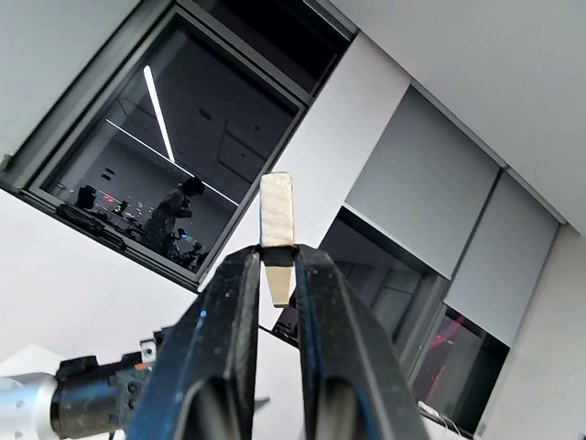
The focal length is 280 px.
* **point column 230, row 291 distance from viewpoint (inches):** 2.7
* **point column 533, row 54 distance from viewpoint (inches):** 47.8
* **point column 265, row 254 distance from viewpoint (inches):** 4.0
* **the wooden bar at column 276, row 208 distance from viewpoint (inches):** 4.1
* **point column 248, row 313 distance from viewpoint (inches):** 2.5
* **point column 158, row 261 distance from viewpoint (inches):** 56.3
